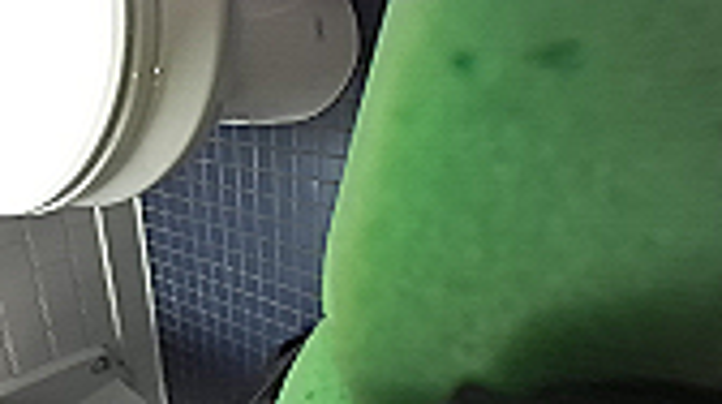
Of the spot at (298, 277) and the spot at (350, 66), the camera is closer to the spot at (350, 66).
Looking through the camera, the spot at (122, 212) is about 102 cm away.
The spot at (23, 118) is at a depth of 29 cm.
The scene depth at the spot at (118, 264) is 104 cm.
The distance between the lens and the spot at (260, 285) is 90 cm.
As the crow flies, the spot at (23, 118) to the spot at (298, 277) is 61 cm.
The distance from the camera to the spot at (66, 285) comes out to 94 cm.
